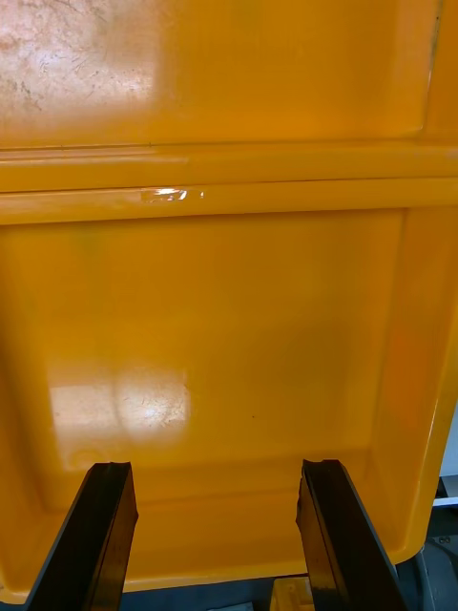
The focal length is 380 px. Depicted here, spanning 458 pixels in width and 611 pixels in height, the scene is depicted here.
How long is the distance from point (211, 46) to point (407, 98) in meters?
0.129

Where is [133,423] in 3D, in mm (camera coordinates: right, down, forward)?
(-72, 106, 311)

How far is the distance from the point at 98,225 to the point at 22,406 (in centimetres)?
16.2

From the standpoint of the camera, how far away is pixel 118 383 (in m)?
0.296

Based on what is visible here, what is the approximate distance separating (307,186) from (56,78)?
161 mm

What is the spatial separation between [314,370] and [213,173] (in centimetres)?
19.0

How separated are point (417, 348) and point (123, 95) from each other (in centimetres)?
25.7

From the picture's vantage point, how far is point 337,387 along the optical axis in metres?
0.315

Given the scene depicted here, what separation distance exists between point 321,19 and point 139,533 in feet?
1.322

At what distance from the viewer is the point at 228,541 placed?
313 millimetres

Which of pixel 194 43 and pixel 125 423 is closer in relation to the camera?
pixel 194 43

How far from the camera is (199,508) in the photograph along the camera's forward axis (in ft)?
1.108

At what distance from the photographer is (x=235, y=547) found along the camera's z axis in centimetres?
30.9

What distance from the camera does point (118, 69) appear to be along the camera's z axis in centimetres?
22.0

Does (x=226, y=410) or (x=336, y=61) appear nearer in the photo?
(x=336, y=61)

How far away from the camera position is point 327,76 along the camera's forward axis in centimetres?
23.0

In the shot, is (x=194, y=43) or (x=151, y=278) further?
(x=151, y=278)

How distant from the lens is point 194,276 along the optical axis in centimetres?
27.0

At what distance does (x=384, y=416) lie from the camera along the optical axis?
316 mm

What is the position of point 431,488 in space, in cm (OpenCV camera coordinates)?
(16.1, 14.6, 28.1)

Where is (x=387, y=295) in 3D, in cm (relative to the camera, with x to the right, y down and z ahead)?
(12.9, -0.1, 28.8)

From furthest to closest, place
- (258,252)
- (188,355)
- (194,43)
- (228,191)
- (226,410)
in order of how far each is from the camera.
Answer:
(226,410) → (188,355) → (258,252) → (194,43) → (228,191)

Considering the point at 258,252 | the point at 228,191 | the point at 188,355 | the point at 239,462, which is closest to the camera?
the point at 228,191
